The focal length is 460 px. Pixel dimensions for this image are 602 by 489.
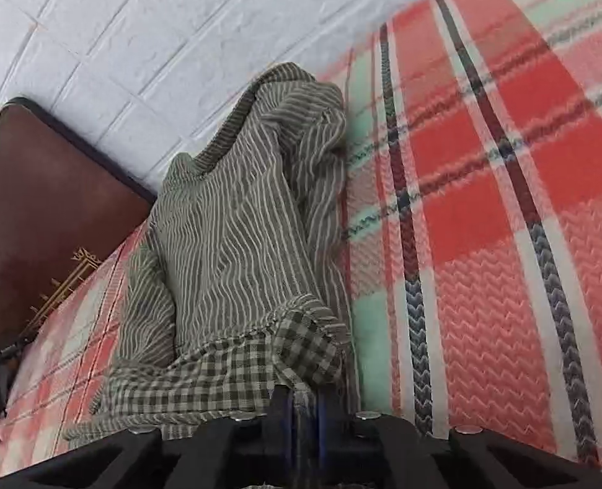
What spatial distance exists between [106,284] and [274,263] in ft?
1.331

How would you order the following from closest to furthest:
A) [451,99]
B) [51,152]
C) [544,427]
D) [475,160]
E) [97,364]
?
[544,427], [475,160], [451,99], [97,364], [51,152]

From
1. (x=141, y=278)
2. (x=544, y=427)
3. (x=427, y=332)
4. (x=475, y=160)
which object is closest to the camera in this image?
(x=544, y=427)

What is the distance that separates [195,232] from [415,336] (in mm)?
201

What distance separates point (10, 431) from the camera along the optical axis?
62.2cm

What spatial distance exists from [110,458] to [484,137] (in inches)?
6.98

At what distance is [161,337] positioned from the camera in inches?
11.46

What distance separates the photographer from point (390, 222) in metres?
0.198

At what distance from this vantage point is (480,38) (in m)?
0.219

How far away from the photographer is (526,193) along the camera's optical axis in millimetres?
152

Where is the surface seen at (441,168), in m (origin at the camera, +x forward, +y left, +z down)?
(0.192, -0.060, -0.034)

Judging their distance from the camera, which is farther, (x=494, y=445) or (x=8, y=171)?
(x=8, y=171)

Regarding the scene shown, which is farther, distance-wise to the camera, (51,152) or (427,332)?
(51,152)

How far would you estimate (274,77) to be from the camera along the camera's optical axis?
12.20 inches

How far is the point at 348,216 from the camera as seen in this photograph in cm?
22.3

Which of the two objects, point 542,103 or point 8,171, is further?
point 8,171

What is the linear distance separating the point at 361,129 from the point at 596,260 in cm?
16.4

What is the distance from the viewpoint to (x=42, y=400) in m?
0.527

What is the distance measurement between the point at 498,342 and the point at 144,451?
10.5cm

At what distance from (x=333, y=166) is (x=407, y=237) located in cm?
6.8

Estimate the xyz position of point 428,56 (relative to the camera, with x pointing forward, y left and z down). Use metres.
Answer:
(0.248, -0.073, -0.111)

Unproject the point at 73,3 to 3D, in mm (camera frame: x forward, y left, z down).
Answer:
(386, 231, -251)

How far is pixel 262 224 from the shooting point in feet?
0.728
